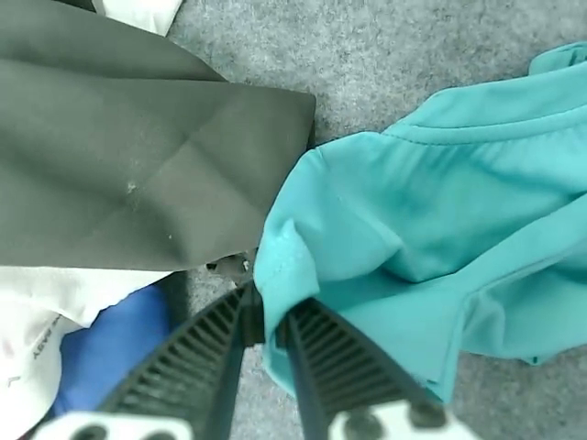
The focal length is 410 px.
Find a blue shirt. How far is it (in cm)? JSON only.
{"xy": [120, 344], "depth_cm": 18.9}
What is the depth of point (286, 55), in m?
0.222
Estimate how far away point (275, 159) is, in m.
0.174
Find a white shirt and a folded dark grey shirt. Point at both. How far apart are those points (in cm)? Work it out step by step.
White shirt: pixel (37, 313), depth ≈ 15.7 cm
Folded dark grey shirt: pixel (138, 156), depth ≈ 15.6 cm
Offset in the image plane ≈ 7.1 cm
Depth offset = 15.7 − 15.6 = 0.1 cm
Total distance = √(offset in the image plane² + depth offset²) = √(7.1² + 0.1²) = 7.1 cm
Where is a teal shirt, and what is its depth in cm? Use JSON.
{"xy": [431, 211], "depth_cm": 18.1}
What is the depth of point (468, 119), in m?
0.176
